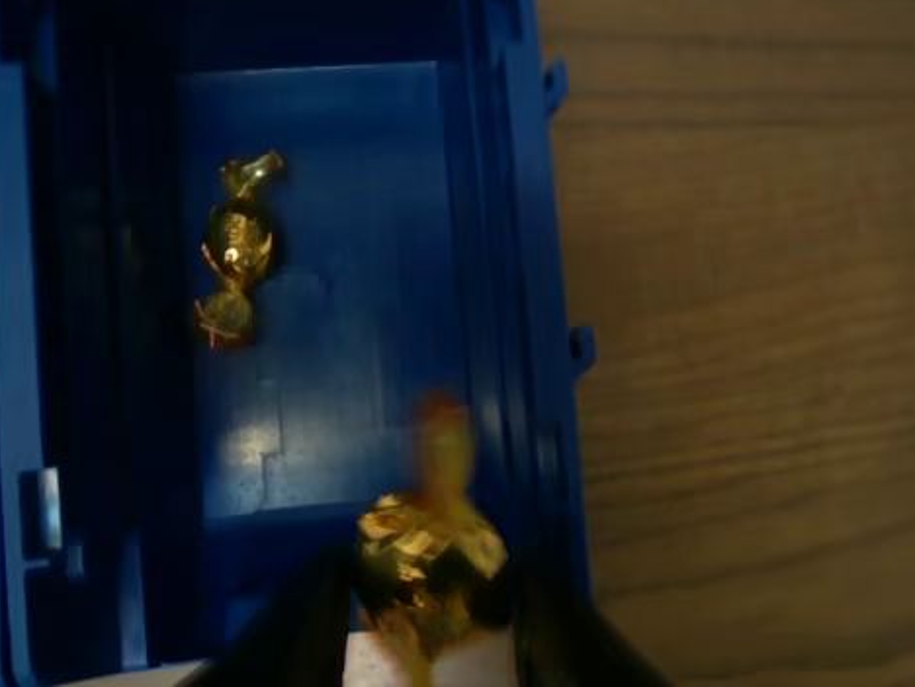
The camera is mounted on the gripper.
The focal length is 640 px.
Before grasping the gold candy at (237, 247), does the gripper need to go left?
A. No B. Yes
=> B
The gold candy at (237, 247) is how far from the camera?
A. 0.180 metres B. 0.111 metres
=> A
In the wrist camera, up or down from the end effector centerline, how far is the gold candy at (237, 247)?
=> 0.011 metres up
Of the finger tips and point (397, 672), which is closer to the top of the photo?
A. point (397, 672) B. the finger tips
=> B
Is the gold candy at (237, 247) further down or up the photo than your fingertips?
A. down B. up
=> B
